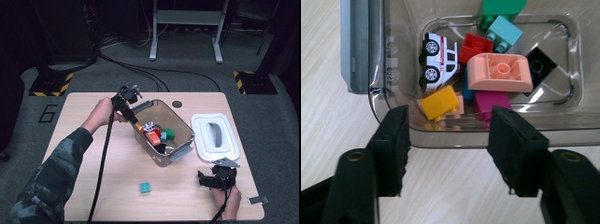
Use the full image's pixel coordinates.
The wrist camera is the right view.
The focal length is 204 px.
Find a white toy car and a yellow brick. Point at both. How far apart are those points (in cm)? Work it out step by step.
White toy car: at (437, 61), depth ≈ 20.7 cm
Yellow brick: at (438, 104), depth ≈ 20.3 cm
Gap across the image ≈ 4.4 cm
Depth gap = 20.7 − 20.3 = 0.4 cm
Distance = √(gap across the image² + depth gap²) = √(4.4² + 0.4²) = 4.4 cm
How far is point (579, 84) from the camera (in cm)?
24.5
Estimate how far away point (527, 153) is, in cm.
7.2
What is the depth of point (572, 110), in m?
0.24
